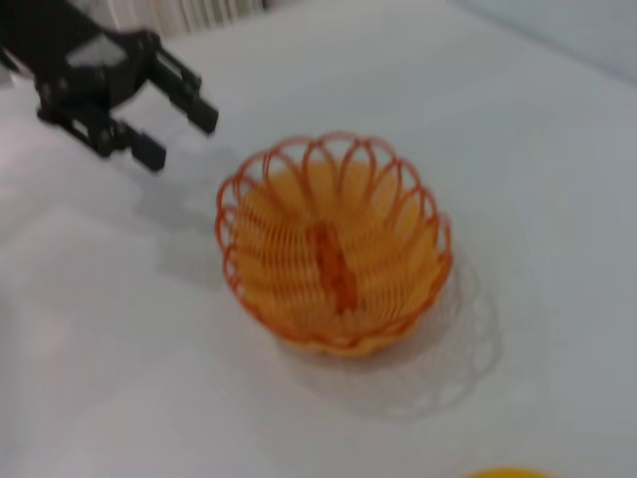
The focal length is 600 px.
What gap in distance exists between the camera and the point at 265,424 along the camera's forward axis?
288mm

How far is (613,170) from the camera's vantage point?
0.401m

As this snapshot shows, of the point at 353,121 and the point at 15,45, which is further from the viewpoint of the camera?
the point at 353,121

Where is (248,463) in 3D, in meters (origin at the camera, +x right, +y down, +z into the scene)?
(-0.035, 0.101, 0.274)

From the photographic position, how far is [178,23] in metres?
1.583

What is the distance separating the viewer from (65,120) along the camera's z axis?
0.329m

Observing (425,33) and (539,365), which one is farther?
(425,33)

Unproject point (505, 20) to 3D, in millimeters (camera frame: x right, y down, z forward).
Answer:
(177, -216, 597)

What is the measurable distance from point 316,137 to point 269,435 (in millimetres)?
261

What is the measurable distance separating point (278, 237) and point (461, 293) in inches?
4.54

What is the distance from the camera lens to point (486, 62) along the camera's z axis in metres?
0.540

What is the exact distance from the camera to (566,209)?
37.6 cm

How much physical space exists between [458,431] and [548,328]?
3.06 inches

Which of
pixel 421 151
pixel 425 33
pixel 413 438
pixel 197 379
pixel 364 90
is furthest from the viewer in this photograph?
pixel 425 33

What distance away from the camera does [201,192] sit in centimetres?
44.0

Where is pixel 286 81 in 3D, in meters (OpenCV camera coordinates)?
(-0.036, -0.148, 0.561)

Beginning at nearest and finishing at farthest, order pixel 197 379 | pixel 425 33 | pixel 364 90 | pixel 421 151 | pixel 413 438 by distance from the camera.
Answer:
1. pixel 413 438
2. pixel 197 379
3. pixel 421 151
4. pixel 364 90
5. pixel 425 33

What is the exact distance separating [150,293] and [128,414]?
85 millimetres

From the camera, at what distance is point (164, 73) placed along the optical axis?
0.358 meters

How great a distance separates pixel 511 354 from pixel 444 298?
4.9 centimetres

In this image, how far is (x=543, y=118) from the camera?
45.8cm

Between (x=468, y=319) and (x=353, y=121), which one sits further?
(x=353, y=121)

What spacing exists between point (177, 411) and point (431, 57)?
0.403 metres
